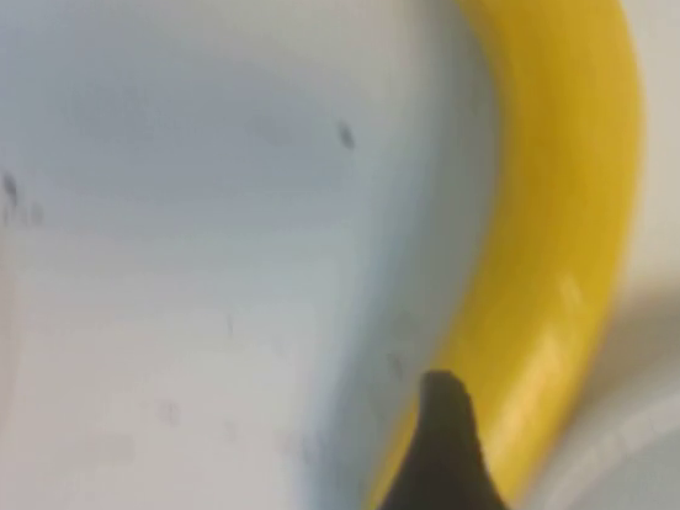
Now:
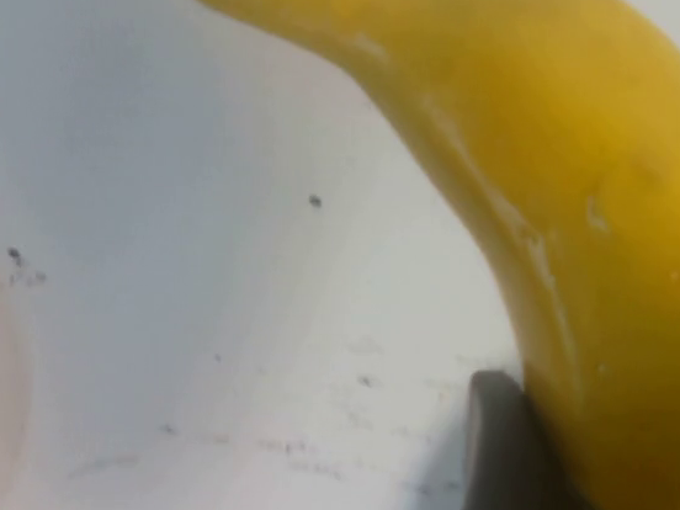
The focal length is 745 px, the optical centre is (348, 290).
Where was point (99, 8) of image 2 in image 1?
out of view
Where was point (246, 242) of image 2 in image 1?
[268, 181]
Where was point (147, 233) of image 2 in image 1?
[157, 168]
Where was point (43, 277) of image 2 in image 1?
[41, 214]
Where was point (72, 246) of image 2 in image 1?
[74, 181]
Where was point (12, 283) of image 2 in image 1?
[8, 219]
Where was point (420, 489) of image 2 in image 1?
hidden
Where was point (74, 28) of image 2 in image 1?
out of view
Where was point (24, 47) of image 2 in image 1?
out of view
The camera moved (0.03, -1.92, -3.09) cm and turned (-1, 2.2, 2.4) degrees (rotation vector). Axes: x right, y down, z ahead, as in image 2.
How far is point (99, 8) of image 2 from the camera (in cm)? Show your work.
Match in image 1: out of view, so can't triangulate
Depth by eye ≈ 26.2 cm
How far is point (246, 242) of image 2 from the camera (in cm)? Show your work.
Match in image 1: (268, 181)
Lens distortion: small
With the camera's turn undone = (268, 181) rotated by (1, -2.2, -2.4) degrees = (234, 171)
Parallax in y = 171 - 242 = -71 px
Pixels from centre = 171 - 290 = -119 px
Depth = (focal length × move down - pixels from centre × move ahead) / parallax = (745 × (-1.92) - (-119) × (-3.09)) / (-71) = (-1430.4 - 367.71) / (-71) = -1798.11 / (-71) = 25.3 cm
